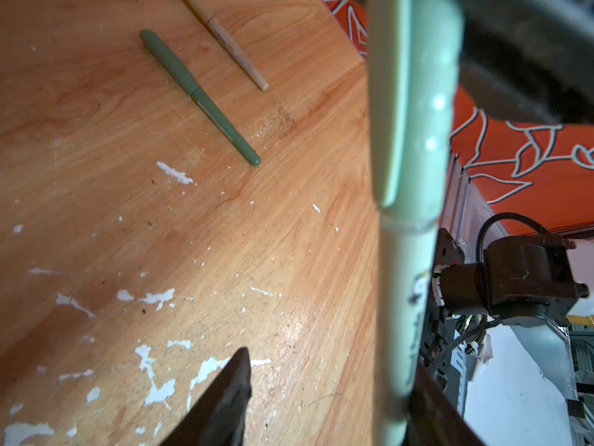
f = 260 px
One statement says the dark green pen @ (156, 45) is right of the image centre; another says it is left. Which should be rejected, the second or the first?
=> the first
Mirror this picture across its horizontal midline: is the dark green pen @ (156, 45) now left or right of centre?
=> left
